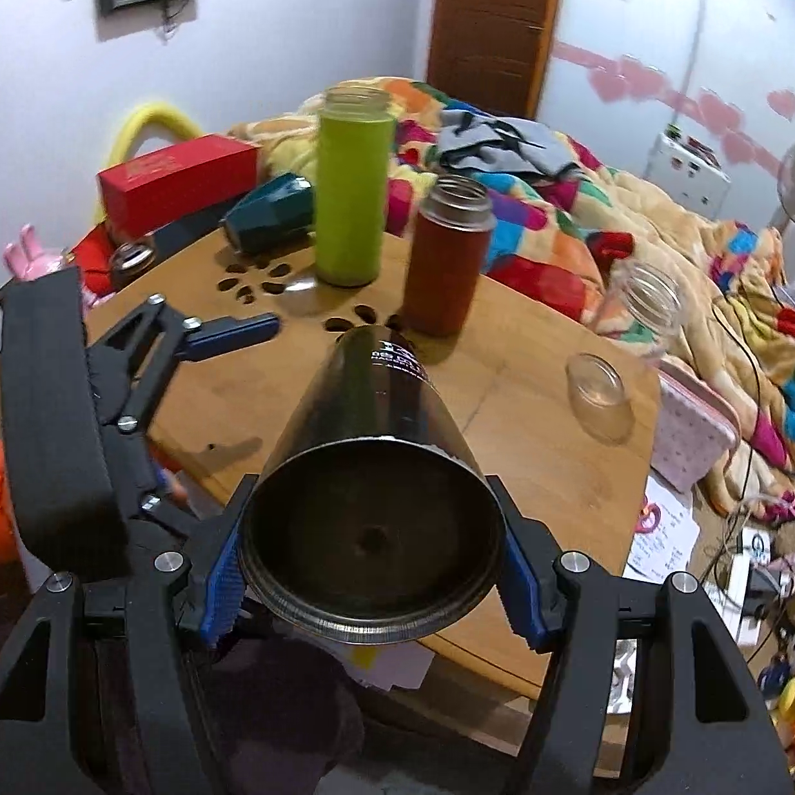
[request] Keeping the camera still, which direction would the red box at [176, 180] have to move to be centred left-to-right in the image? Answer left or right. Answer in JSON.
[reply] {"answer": "right"}
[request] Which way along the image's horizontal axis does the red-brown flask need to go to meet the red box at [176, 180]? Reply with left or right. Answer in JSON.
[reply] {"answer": "left"}
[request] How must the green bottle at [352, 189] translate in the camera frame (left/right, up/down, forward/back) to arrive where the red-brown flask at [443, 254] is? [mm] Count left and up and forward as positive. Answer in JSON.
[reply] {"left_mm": -68, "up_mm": -64, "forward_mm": -21}
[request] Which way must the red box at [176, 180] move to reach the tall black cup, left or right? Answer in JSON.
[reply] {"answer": "right"}
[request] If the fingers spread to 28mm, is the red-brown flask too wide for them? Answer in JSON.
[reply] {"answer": true}
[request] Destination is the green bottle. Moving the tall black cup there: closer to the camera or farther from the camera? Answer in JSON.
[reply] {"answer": "farther"}
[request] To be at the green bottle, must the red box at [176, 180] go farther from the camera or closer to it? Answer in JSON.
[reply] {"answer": "closer"}
